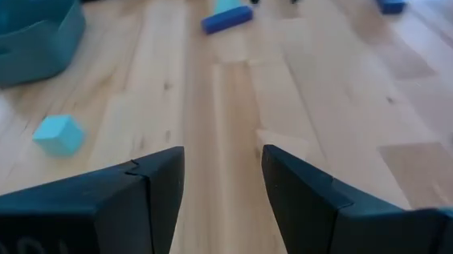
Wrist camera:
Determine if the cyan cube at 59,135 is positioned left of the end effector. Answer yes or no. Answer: yes
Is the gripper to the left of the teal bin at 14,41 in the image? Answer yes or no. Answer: no
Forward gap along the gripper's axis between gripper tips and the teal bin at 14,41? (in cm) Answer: About 23.1 centimetres, forward only.
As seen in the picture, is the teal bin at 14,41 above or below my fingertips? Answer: In the picture, the teal bin at 14,41 is above the fingertips.
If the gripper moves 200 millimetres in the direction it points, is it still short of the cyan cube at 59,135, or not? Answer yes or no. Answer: no
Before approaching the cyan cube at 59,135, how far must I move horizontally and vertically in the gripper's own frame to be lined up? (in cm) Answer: Go 14.5 centimetres left and 5.0 centimetres down.
